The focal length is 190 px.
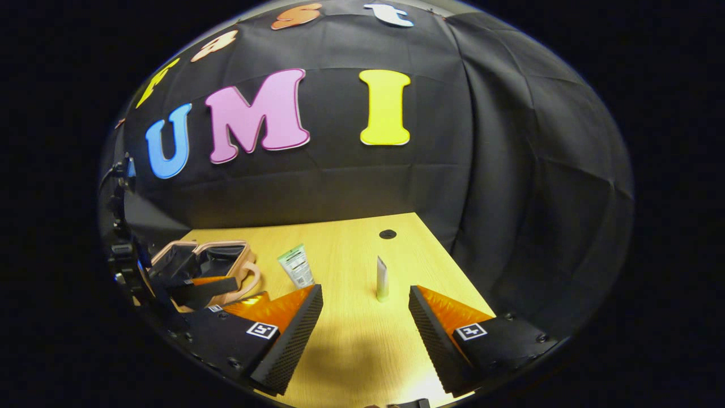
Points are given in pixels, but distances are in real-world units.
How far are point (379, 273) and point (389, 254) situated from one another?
0.188 meters

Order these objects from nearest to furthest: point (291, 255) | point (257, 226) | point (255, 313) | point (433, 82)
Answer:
point (255, 313) → point (291, 255) → point (433, 82) → point (257, 226)

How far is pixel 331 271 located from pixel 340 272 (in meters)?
0.025

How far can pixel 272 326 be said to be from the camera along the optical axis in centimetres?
6.7

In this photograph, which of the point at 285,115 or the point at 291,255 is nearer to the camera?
the point at 291,255

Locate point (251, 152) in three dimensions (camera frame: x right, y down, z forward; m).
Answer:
(-0.350, -0.202, 0.461)

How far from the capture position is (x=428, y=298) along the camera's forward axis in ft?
0.372

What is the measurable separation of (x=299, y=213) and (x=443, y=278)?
1.693 ft

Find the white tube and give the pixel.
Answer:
(296,265)

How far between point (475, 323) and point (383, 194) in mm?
577

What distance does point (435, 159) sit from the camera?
58.6 centimetres

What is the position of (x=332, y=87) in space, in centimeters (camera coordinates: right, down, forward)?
(-9.4, -40.9, 41.8)

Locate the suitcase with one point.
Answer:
(204, 266)

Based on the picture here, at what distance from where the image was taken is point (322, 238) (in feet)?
1.857

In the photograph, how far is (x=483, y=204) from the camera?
59.1 cm

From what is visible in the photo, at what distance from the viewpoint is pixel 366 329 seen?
0.253 meters

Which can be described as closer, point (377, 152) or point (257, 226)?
point (377, 152)

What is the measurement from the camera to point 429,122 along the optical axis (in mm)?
520

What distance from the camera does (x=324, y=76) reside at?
393 millimetres
